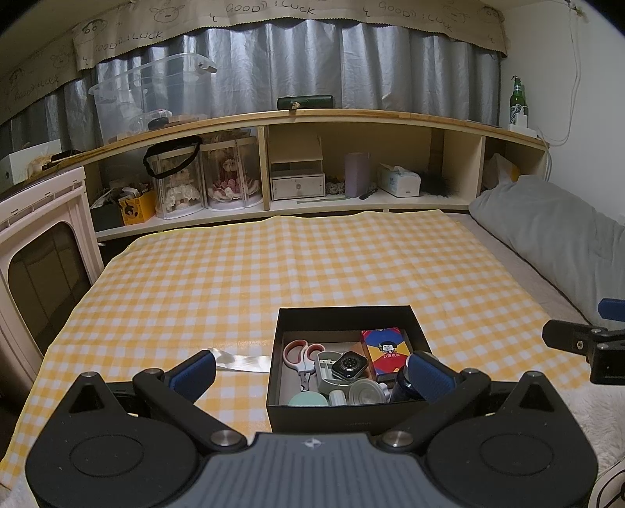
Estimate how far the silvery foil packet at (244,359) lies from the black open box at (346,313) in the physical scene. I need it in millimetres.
The direct distance between the black open box at (346,313) and the silvery foil packet at (244,359) works out to 165 mm.

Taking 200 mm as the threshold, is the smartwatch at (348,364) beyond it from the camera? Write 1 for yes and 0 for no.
1

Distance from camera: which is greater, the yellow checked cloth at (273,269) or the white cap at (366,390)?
For the yellow checked cloth at (273,269) versus the white cap at (366,390), the deeper object is the yellow checked cloth.

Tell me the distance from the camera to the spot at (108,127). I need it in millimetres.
The spot at (108,127) lies at roughly 628 mm from the camera.

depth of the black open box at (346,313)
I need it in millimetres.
The black open box at (346,313) appears at a camera distance of 423 mm.

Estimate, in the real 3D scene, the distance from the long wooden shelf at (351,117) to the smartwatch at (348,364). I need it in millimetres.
Between the long wooden shelf at (351,117) and the smartwatch at (348,364), the distance is 639 mm.

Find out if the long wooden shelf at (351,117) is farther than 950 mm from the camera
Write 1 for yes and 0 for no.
0

